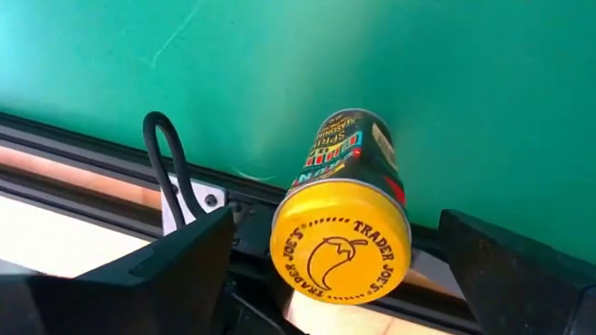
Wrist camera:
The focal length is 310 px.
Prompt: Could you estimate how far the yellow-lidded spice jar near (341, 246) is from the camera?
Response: roughly 4 inches

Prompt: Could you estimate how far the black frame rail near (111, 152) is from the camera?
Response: roughly 9 inches

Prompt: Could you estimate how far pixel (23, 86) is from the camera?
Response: roughly 10 inches

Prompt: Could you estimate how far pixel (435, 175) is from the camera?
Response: roughly 8 inches

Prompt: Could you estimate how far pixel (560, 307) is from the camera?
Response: roughly 2 inches

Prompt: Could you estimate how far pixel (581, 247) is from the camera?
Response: roughly 8 inches

